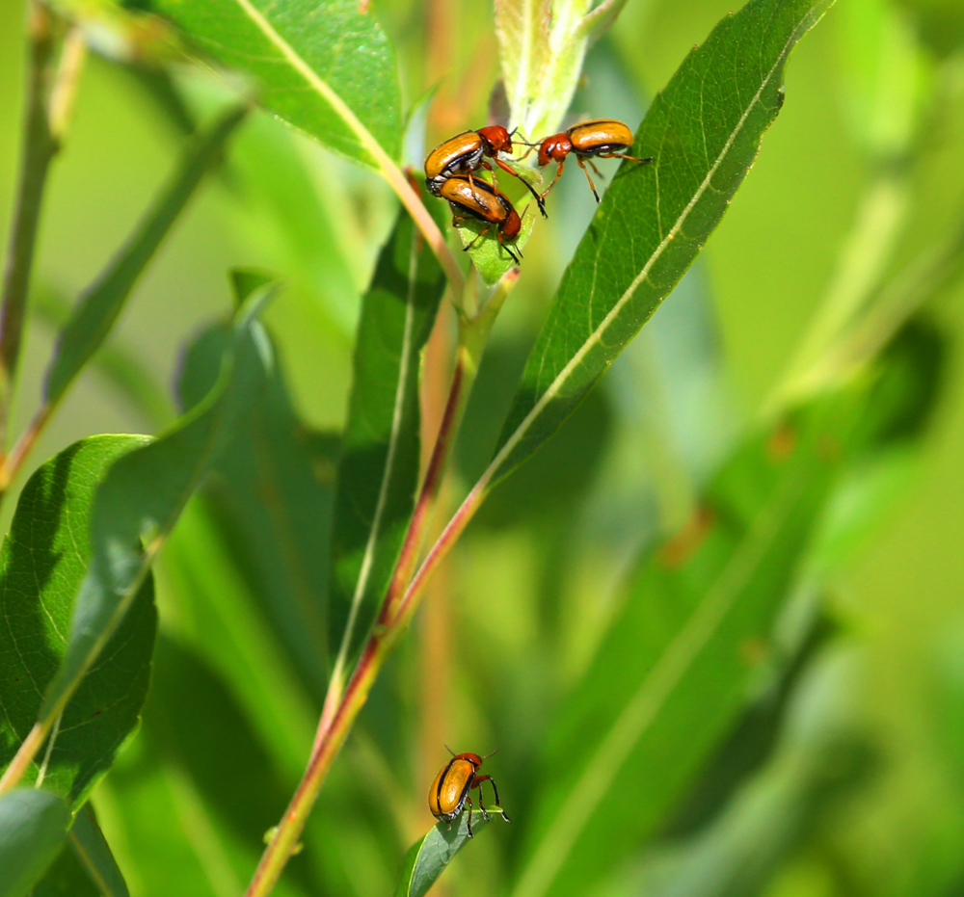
Measure how far the orange beetle at (587, 146) and the curved leaf at (155, 499) are from each other. Report lengths in millimetres. Number only.

40

which one is more distant the orange beetle at (587, 146) or the curved leaf at (155, 499)

orange beetle

